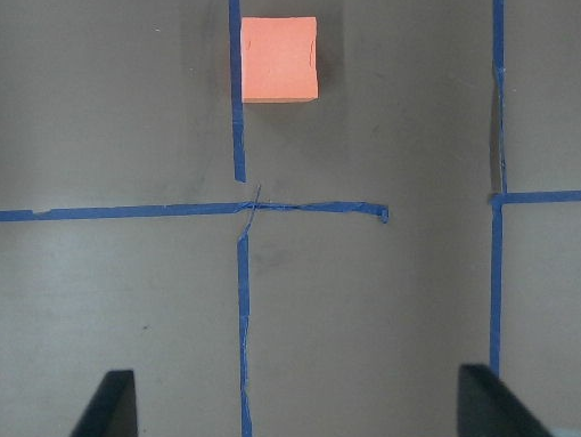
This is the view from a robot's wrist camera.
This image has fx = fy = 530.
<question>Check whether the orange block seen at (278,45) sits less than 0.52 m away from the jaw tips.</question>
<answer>Yes</answer>
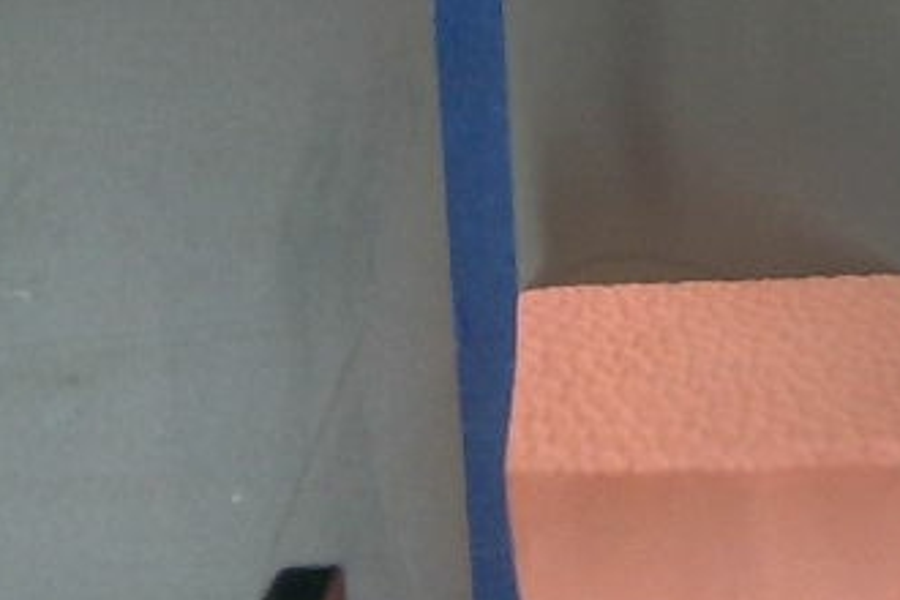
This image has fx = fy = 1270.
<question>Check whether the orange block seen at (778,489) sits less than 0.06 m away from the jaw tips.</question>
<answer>Yes</answer>
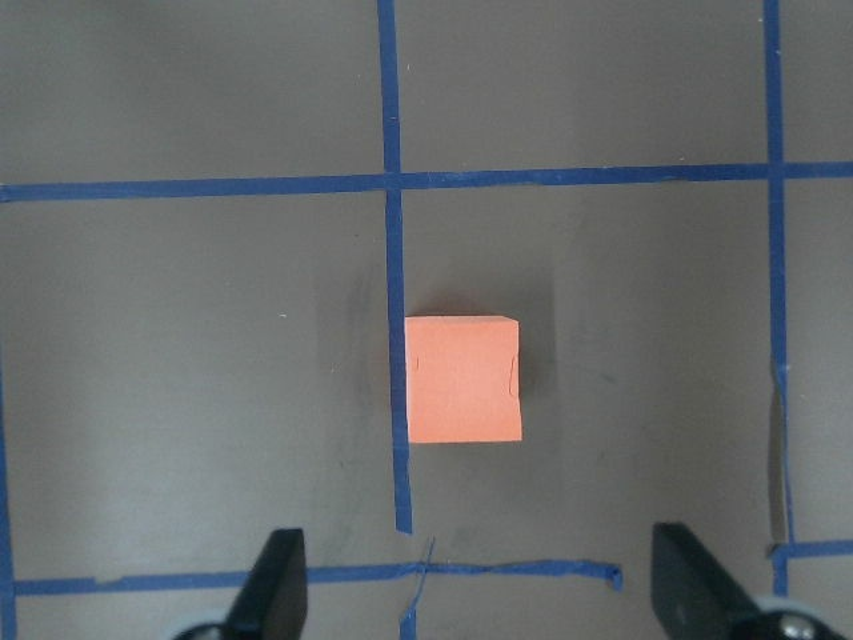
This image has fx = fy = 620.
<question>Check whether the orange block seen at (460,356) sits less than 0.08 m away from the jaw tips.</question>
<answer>No</answer>
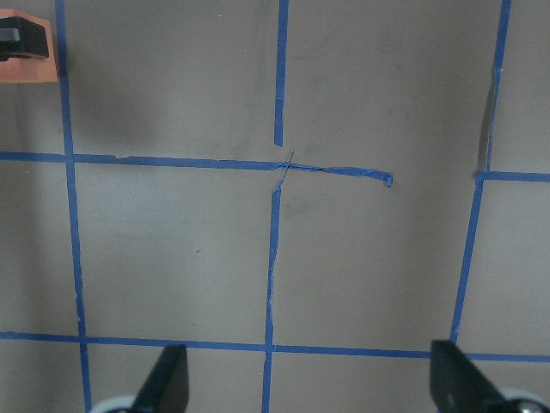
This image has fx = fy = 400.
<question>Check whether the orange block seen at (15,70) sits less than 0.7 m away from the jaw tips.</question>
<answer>Yes</answer>
